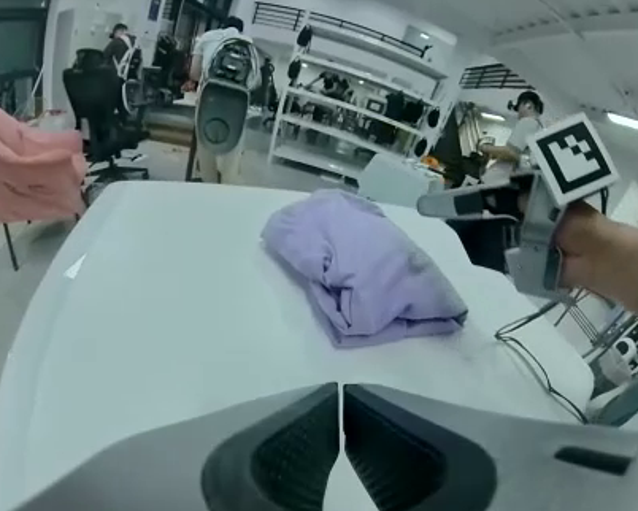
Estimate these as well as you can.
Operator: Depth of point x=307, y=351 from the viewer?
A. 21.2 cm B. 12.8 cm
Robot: A
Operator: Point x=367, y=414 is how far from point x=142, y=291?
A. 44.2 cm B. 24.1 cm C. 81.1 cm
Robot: B
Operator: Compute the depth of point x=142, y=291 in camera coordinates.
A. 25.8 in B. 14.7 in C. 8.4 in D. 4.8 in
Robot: C
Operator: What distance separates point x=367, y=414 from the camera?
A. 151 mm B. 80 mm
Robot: B
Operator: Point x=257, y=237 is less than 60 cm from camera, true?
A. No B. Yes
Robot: B
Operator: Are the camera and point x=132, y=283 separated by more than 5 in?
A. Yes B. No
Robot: A
